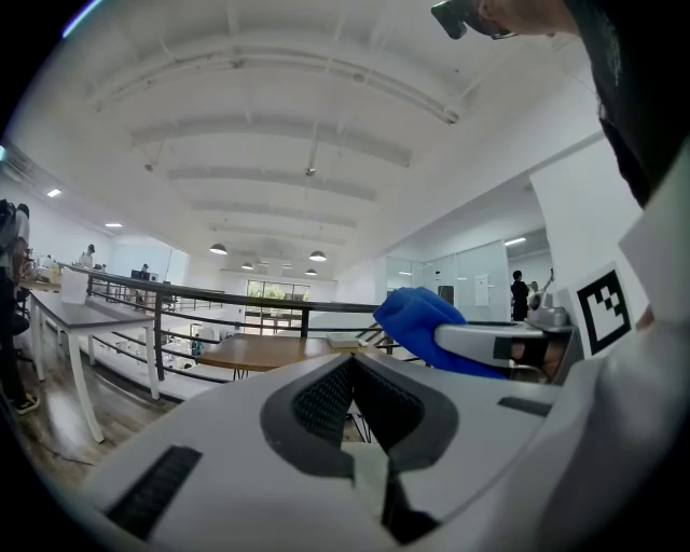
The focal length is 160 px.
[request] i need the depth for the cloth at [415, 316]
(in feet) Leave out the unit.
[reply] 0.5
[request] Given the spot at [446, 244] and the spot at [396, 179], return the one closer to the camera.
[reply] spot at [396, 179]
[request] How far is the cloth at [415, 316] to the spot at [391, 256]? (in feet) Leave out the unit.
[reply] 14.6
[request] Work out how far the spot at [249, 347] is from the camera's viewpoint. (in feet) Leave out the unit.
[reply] 2.6
